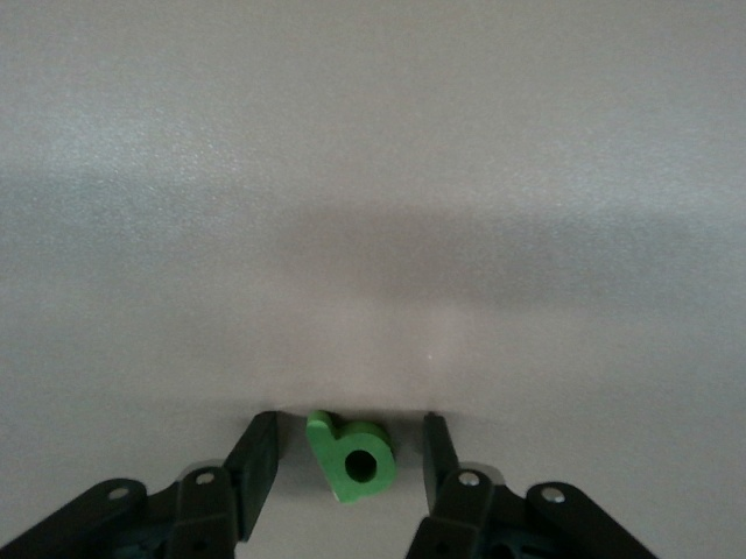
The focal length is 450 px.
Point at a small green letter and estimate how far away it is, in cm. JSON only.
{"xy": [353, 453], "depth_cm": 15.5}
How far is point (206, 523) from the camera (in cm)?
9.0
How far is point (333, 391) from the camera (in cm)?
15.2
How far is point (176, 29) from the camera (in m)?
0.134
